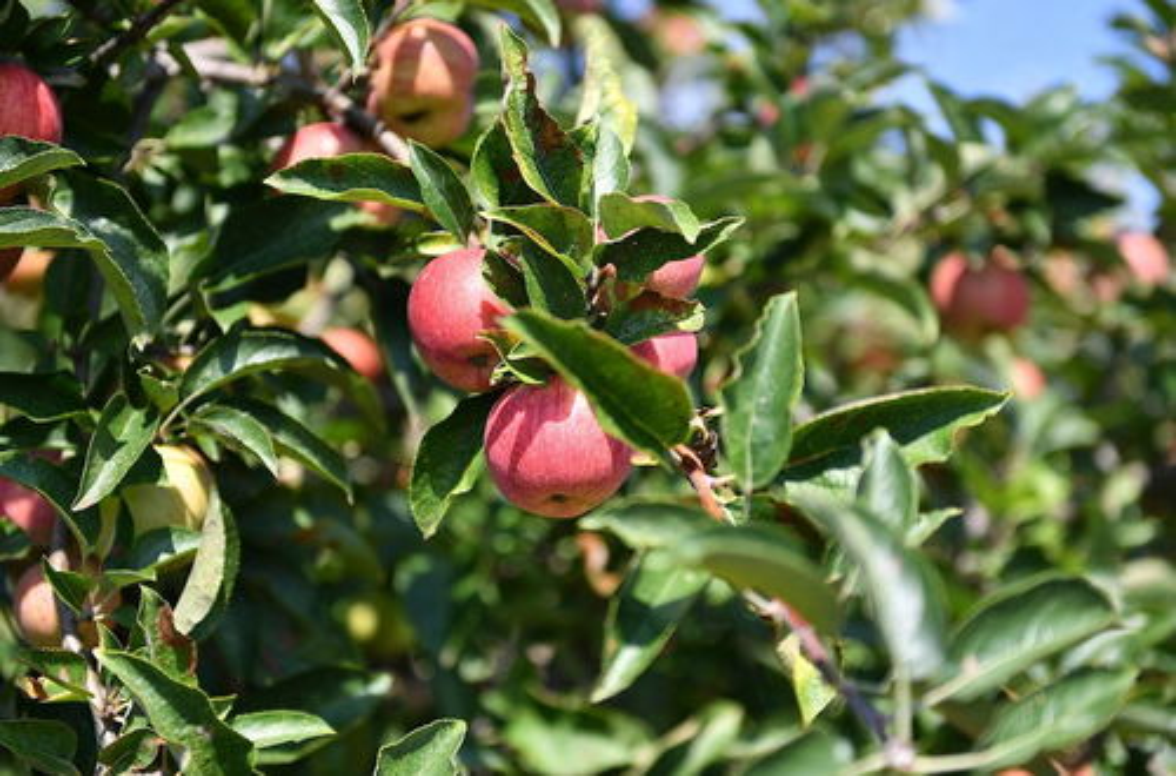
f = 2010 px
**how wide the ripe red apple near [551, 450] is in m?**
Maybe 0.068 m.

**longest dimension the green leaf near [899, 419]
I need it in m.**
close to 0.104 m

